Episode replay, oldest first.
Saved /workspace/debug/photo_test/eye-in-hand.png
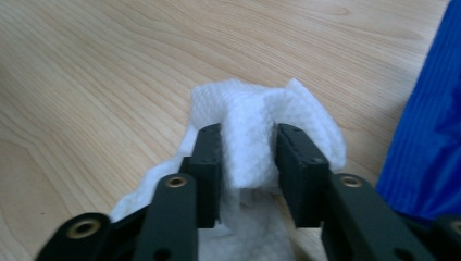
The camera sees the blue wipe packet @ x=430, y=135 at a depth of 9 cm.
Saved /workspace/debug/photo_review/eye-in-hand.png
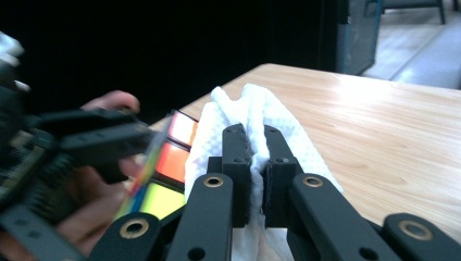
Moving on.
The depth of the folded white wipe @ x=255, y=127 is 9 cm.
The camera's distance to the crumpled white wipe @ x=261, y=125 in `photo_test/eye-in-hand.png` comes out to 9 cm.
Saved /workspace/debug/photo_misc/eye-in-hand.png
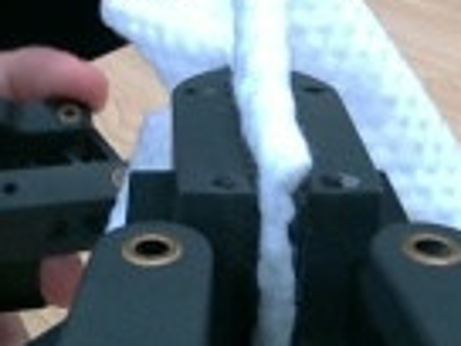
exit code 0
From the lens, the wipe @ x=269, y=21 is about 10 cm away.
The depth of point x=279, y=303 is 8 cm.
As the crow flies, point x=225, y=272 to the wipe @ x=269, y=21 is 4 cm.
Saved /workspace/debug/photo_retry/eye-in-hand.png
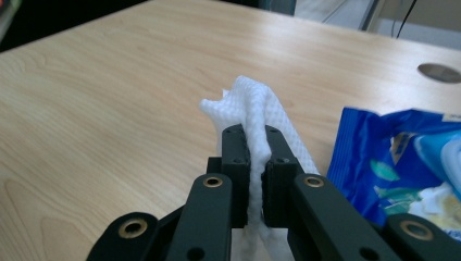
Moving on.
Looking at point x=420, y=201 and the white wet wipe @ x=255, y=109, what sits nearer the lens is the white wet wipe @ x=255, y=109.
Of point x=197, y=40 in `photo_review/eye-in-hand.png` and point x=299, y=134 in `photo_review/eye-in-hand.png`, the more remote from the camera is point x=197, y=40 in `photo_review/eye-in-hand.png`.
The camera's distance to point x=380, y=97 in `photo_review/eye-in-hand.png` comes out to 41 cm.
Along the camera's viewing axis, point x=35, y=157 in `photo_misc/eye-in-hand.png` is 16 cm out.
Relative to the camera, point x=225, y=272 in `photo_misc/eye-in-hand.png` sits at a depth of 8 cm.
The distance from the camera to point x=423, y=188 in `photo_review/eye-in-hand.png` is 25 cm.
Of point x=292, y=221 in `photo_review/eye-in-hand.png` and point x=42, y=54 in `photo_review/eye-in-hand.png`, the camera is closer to point x=292, y=221 in `photo_review/eye-in-hand.png`.
